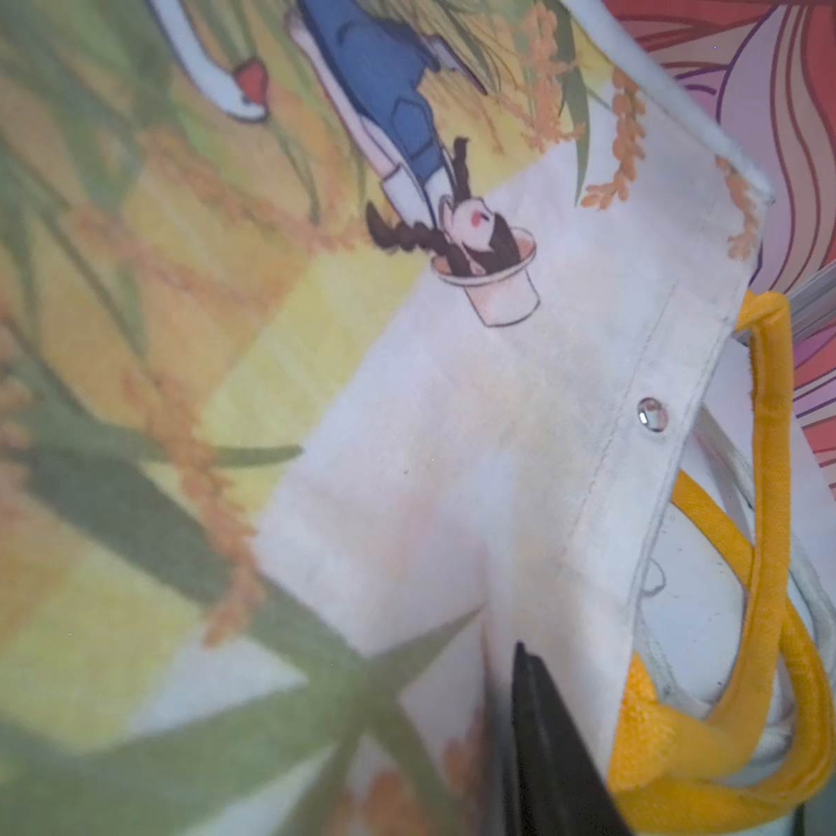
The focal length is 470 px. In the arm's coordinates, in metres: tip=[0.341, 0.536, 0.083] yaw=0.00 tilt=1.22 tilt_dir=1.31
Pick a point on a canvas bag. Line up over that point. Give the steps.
Canvas bag: at (235, 465)
Spot straight below the gripper: (478, 685)
Error right in the picture ≈ -0.057 m
Error up in the picture ≈ 0.019 m
Picture right, in the arm's axes = (cos(yaw), sin(yaw)) = (cos(0.00), sin(0.00)) = (1.000, 0.000)
Picture up, in the arm's axes = (-sin(yaw), cos(yaw)) = (0.000, 1.000)
Move = error right × picture right + error up × picture up = -0.057 × (1.000, 0.000) + 0.019 × (0.000, 1.000) = (-0.057, 0.019) m
Target = tip + move = (0.341, 0.536) + (-0.057, 0.019) = (0.284, 0.555) m
Distance to move = √((-0.057)² + 0.019²) = 0.060 m
Lined up to begin with (within 0.02 m)? 0.060 ≥ 0.02, so no
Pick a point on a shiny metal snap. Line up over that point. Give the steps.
Shiny metal snap: at (653, 416)
Spot straight below the gripper: (478, 685)
Error right in the picture ≈ 0.040 m
Error up in the picture ≈ 0.064 m
Picture right, in the arm's axes = (cos(yaw), sin(yaw)) = (cos(0.00), sin(0.00)) = (1.000, 0.000)
Picture up, in the arm's axes = (-sin(yaw), cos(yaw)) = (0.000, 1.000)
Move = error right × picture right + error up × picture up = 0.040 × (1.000, 0.000) + 0.064 × (0.000, 1.000) = (0.040, 0.064) m
Target = tip + move = (0.341, 0.536) + (0.040, 0.064) = (0.381, 0.600) m
Distance to move = √(0.040² + 0.064²) = 0.075 m
Lined up to begin with (within 0.02 m)? 0.075 ≥ 0.02, so no
